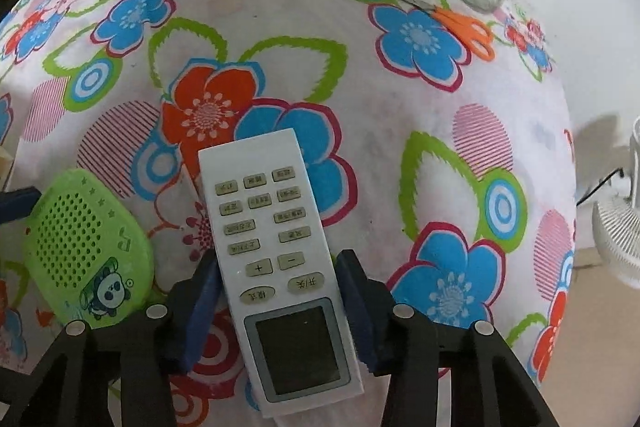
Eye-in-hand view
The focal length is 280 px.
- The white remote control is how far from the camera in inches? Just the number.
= 4.2
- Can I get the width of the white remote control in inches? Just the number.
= 1.7
